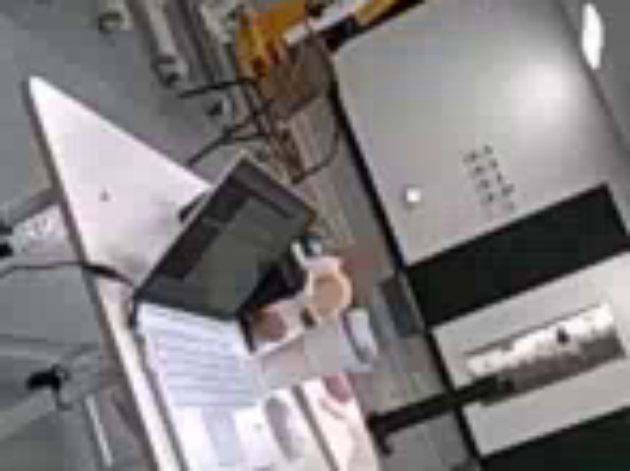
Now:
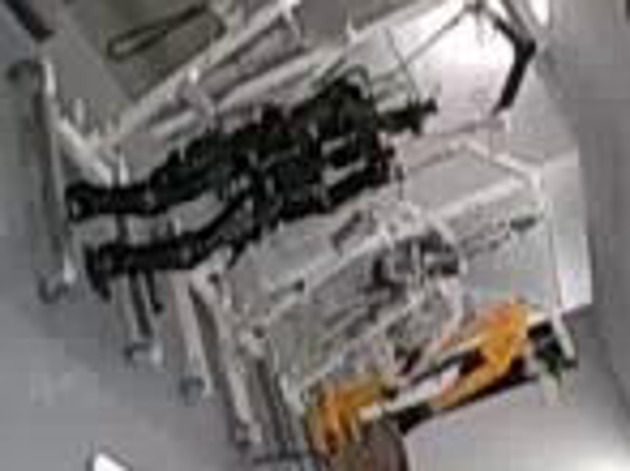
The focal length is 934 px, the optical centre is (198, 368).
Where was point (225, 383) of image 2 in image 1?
[143, 15]
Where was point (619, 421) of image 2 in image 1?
[549, 15]
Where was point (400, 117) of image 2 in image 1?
out of view
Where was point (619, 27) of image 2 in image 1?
out of view
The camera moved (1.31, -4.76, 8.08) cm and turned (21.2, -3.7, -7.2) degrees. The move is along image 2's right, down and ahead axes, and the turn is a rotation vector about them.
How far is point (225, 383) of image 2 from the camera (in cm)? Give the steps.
Match in image 1: (143, 15)
Lens distortion: small
With the camera's turn undone = (143, 15) rotated by (-21.2, 3.7, 7.2) degrees = (226, 375)
Parallax in y = 375 − 383 = -8 px, too small to triangulate
Depth ≈ 462.6 cm
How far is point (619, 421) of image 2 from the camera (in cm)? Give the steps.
Match in image 1: (549, 15)
Lens distortion: small
With the camera's turn undone = (549, 15) rotated by (-21.2, 3.7, 7.2) degrees = (616, 419)
Parallax in x = 616 − 619 = -3 px, too small to triangulate
Depth ≈ 831.5 cm
